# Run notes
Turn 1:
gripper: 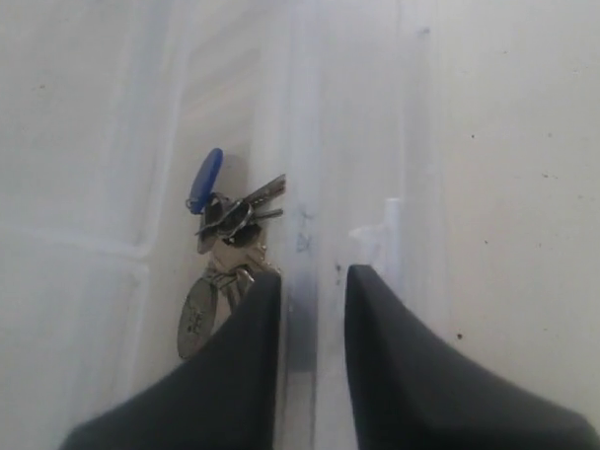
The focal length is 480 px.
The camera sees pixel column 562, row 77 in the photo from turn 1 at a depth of 8.3 inches.
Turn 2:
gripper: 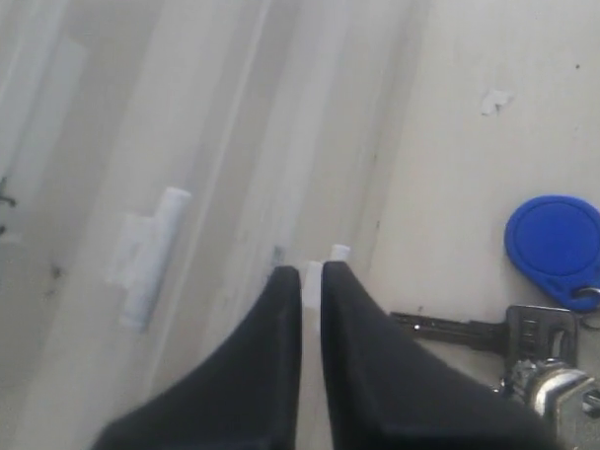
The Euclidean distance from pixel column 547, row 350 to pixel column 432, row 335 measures 1.4 inches.
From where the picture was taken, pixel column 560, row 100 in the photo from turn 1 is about 8.3 inches away.
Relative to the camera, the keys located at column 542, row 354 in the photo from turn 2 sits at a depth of 6.1 inches.
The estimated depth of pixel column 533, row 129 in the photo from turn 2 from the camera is 7.0 inches.
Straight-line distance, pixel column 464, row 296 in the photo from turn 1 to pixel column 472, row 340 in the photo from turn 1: 0.8 inches.
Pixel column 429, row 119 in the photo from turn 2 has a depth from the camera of 7.7 inches.
